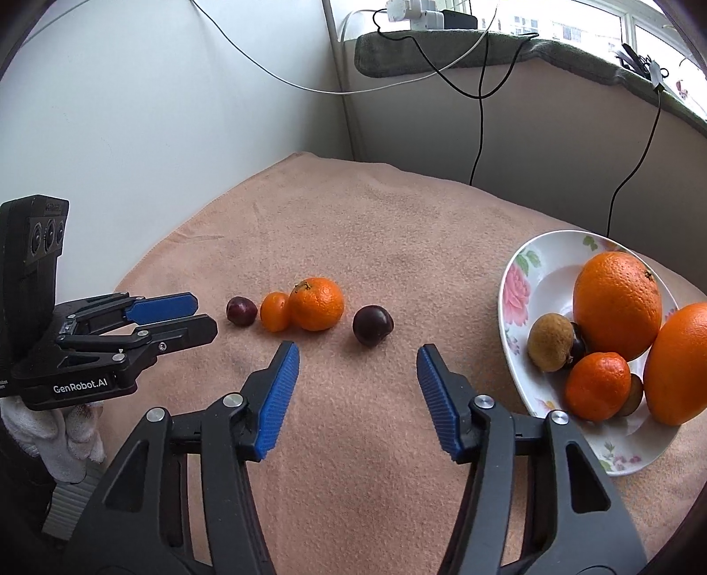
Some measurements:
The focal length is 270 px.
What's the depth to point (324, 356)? From the viewpoint of this photo, point (324, 356) is 170mm away.
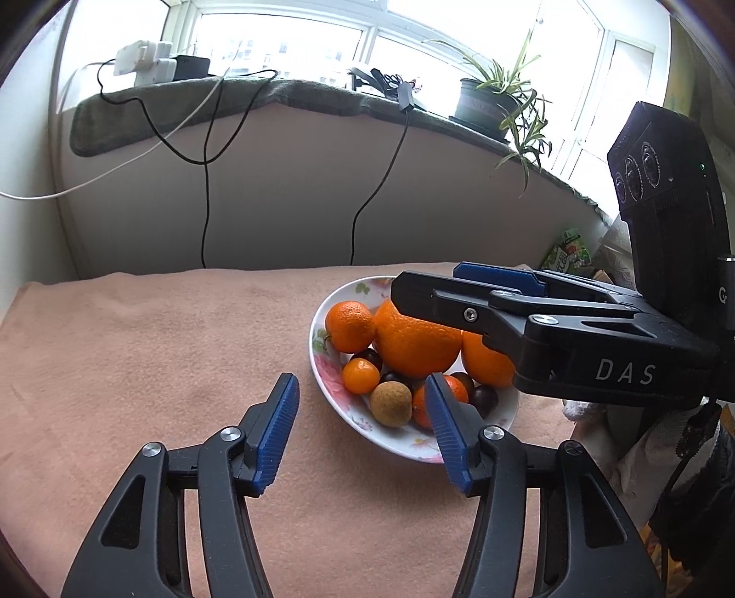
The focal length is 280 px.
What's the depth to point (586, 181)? From the viewpoint of this photo, point (586, 181) is 1455mm away.
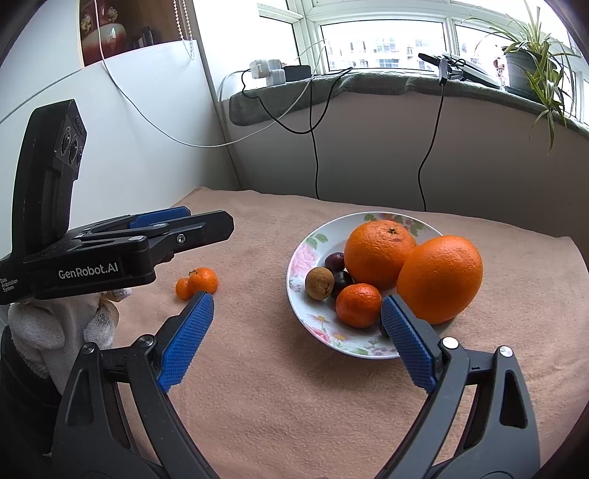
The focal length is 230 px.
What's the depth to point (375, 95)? From the viewpoint of this photo, point (375, 95) is 342mm away.
